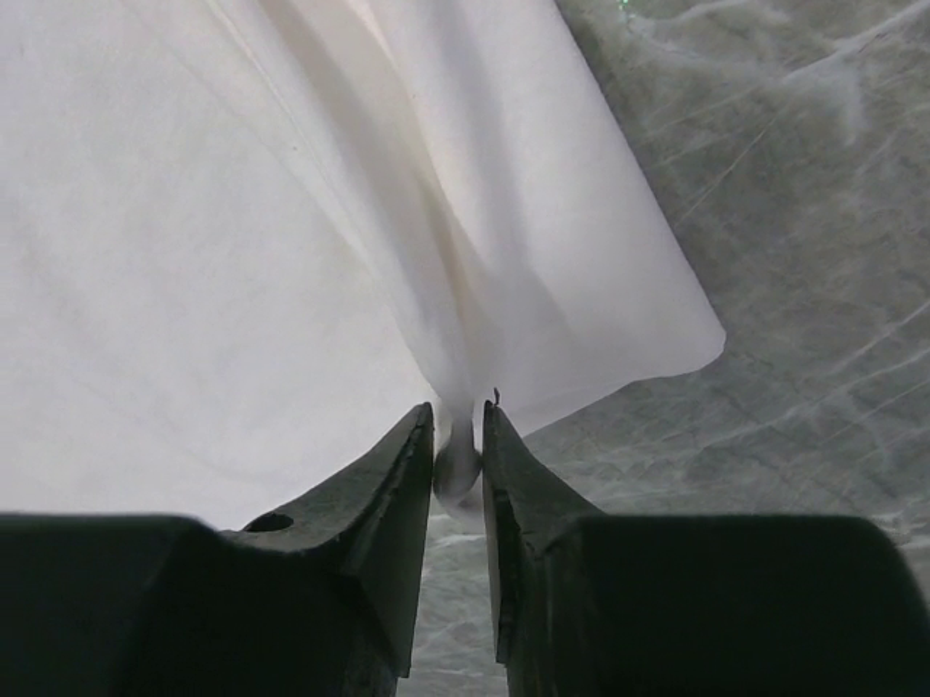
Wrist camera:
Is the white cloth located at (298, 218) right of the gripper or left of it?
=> left
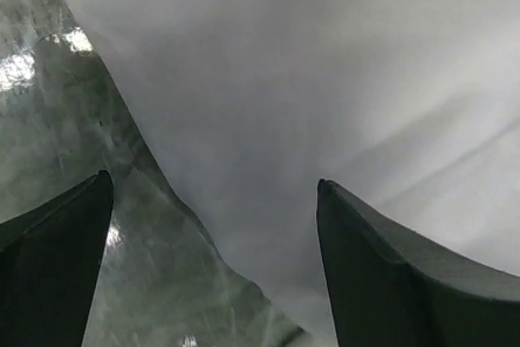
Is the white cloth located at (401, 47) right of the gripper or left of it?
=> right
